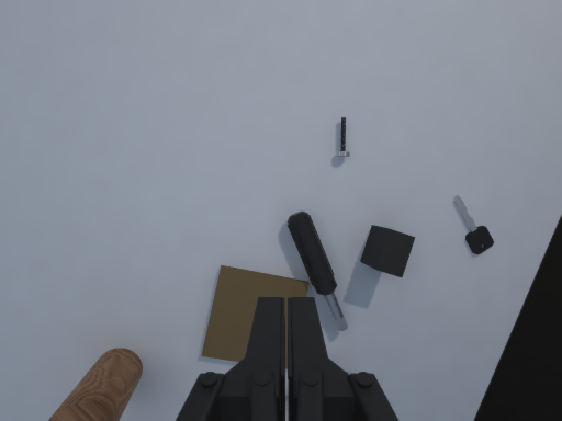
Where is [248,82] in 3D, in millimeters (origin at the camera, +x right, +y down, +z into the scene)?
(-24, -94, 255)

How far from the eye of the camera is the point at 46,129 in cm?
23.8

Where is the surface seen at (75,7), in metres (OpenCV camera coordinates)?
(-0.141, -0.140, 0.237)

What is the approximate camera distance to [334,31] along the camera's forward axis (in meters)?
0.262

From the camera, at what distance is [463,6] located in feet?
0.905

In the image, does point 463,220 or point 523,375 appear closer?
point 463,220

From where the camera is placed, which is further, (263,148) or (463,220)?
(463,220)

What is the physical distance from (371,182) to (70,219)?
0.222 meters

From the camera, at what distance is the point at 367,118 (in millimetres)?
269

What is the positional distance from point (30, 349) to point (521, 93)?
0.425 m

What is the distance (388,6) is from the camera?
26.7 cm

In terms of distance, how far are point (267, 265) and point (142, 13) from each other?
0.662 feet

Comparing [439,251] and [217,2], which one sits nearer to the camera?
[217,2]

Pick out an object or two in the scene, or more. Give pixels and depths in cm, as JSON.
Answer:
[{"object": "screwdriver", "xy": [316, 263], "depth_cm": 25.0}, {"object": "block", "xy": [388, 250], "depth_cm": 24.3}, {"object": "cylinder", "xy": [103, 388], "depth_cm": 20.1}, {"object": "tile", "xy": [240, 308], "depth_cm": 25.6}, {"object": "key", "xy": [475, 232], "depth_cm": 28.3}, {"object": "bolt", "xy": [343, 135], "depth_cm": 26.1}]

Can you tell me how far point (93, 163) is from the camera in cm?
24.3

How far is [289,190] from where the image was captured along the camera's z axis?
0.263 meters

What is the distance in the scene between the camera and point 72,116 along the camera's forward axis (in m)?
0.239
